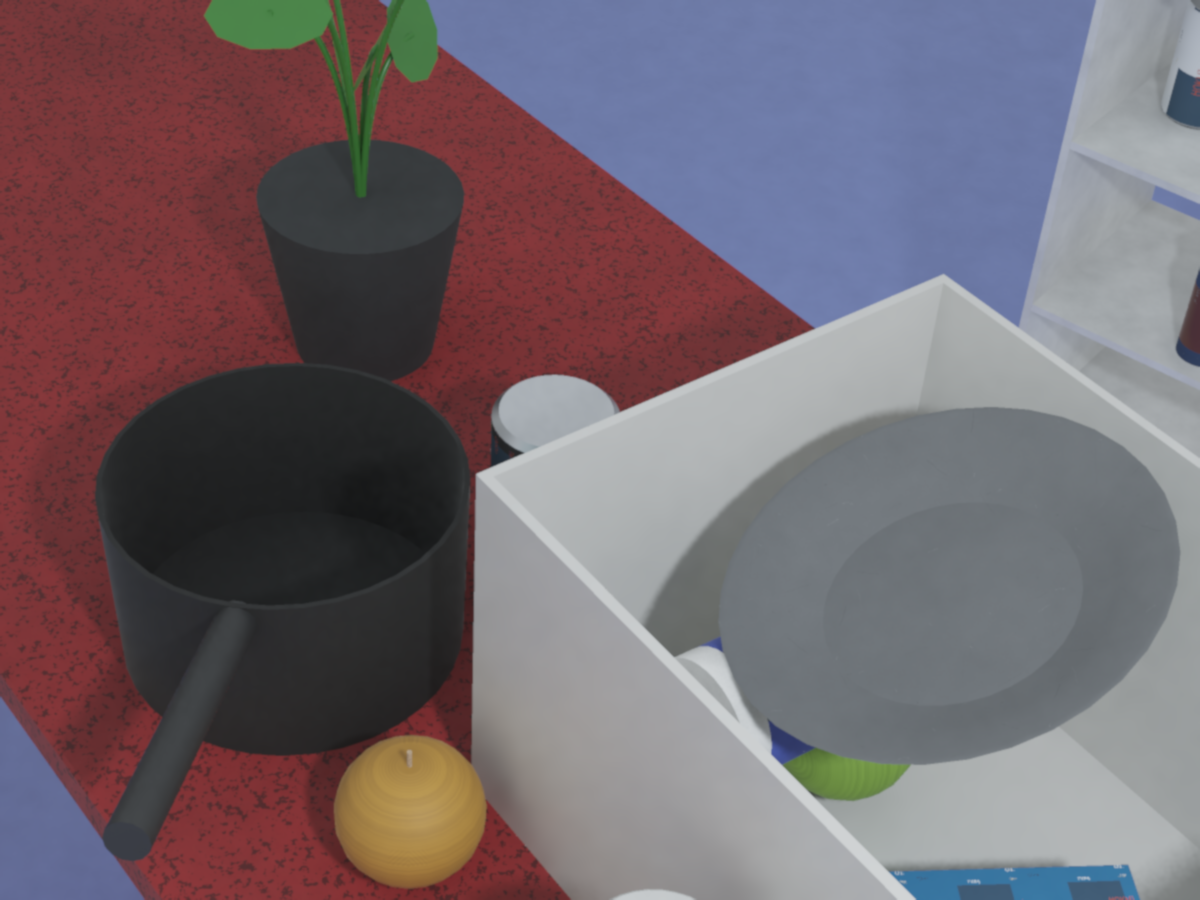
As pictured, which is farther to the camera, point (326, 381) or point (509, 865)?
point (326, 381)

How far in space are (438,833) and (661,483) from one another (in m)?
0.206

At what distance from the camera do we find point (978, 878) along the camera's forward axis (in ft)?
3.090

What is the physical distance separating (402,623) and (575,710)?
0.151m

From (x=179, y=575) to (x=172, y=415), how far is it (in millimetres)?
102

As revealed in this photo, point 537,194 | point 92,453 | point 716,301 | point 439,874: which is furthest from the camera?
point 537,194

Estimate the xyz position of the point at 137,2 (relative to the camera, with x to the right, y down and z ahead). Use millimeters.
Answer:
(-393, -380, 1695)

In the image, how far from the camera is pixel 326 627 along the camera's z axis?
101.6 centimetres

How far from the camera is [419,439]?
114.7cm

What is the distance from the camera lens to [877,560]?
3.178 feet

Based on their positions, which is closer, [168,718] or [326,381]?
[168,718]

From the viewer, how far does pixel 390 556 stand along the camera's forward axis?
3.913 ft

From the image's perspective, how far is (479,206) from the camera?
4.881 ft

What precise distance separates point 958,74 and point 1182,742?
2.562 m

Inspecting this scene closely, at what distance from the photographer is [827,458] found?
1002 millimetres

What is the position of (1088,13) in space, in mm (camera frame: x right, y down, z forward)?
(893, -798, 3646)

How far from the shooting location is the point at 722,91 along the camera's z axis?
3.366 m
